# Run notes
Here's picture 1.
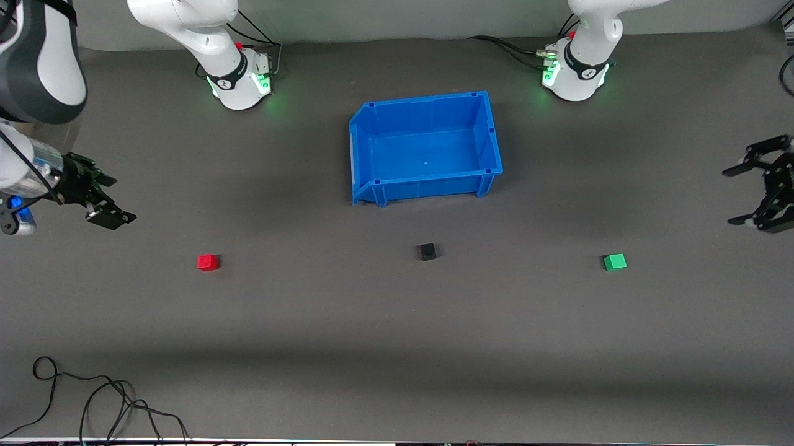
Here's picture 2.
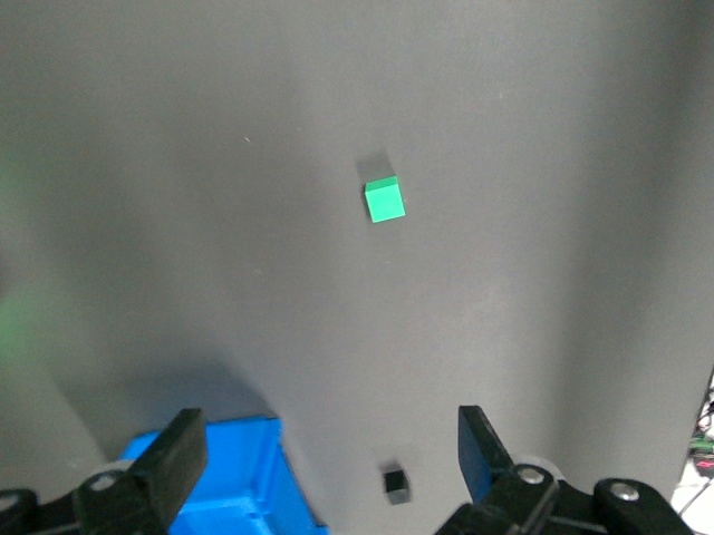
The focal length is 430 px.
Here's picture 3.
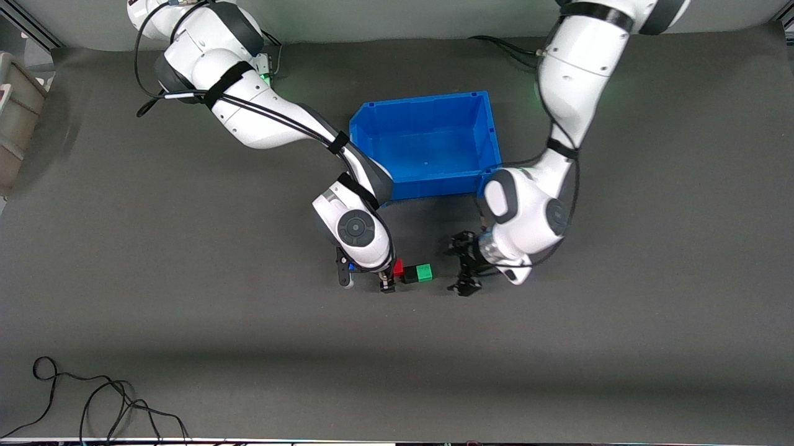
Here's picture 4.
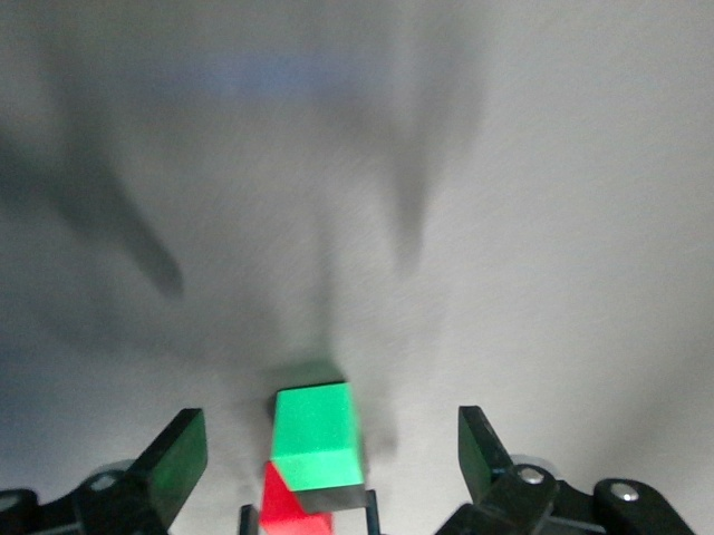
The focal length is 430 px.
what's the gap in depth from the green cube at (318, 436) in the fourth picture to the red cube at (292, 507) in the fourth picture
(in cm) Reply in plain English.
Depth difference is 3.8 centimetres.
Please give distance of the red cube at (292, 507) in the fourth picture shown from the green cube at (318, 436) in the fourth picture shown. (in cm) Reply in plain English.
About 6.7 centimetres, straight-line.
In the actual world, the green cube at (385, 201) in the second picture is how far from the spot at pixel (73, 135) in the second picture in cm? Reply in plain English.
That's roughly 35.0 centimetres.
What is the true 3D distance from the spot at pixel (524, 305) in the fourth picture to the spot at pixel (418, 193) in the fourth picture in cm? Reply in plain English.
7.9 centimetres
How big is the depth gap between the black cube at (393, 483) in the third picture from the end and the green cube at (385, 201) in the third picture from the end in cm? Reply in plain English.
Estimated 22.9 centimetres.
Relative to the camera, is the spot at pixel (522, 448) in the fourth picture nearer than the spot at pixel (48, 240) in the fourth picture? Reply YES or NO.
NO
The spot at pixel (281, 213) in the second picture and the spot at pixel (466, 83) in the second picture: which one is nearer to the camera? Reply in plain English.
The spot at pixel (466, 83) in the second picture is the nearer one.
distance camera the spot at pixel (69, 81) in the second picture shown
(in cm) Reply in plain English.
Depth: 44.5 centimetres.
